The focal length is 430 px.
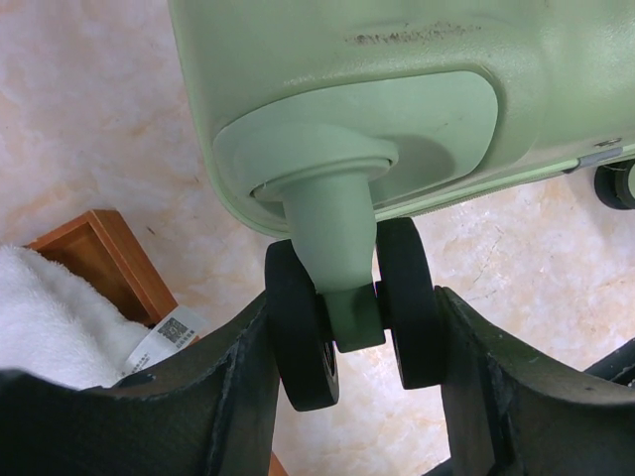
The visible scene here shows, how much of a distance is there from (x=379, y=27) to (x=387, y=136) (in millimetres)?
24

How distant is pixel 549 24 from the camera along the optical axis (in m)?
0.10

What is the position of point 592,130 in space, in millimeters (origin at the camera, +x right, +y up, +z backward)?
(81, 32, -117)

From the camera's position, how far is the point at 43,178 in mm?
359

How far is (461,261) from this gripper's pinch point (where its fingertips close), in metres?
0.27

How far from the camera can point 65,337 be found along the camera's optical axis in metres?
0.27

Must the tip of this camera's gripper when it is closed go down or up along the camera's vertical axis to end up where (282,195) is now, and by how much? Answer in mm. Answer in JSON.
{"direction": "up", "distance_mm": 30}

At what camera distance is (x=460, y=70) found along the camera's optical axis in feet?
0.32

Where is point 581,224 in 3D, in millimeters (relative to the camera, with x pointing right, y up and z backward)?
(258, 13, -392)

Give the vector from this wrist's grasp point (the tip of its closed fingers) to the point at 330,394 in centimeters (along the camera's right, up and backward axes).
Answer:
(-1.2, -2.4, 3.0)

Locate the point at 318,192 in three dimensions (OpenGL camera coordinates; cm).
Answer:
(0.1, 1.1, -10.6)

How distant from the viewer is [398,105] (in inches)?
3.85

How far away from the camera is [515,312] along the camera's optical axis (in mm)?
392

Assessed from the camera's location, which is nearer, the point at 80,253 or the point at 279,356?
the point at 279,356

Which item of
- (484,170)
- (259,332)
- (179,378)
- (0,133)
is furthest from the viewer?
(0,133)

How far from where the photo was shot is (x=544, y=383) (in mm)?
63

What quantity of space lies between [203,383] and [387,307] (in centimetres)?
6.1

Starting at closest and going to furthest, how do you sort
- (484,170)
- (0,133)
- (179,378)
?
1. (179,378)
2. (484,170)
3. (0,133)

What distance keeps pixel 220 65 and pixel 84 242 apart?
0.31 meters

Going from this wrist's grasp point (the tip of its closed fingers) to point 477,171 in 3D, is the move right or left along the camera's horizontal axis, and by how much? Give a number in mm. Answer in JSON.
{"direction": "right", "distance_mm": 32}

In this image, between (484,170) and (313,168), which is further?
(484,170)

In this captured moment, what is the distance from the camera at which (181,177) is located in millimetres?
366

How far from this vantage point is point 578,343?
0.40 meters

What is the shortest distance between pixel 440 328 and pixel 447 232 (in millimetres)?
288

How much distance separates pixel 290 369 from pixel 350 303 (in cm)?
2.3

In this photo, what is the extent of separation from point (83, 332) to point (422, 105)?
10.34 inches

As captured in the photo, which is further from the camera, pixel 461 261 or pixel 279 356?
pixel 461 261
